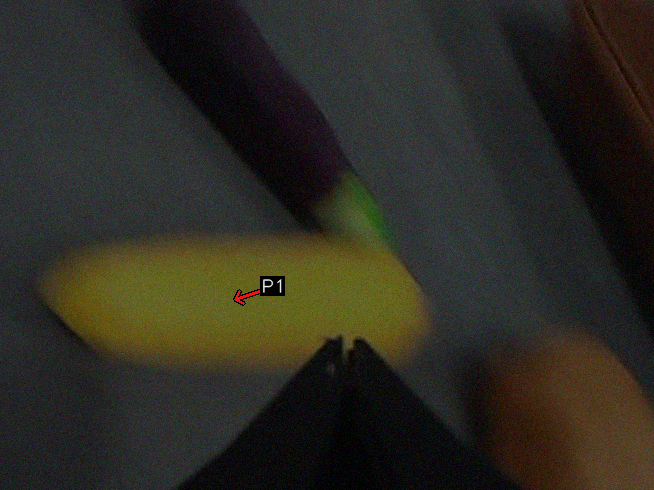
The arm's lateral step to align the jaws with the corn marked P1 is 3.6 cm left.
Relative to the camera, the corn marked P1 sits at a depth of 29.2 cm.
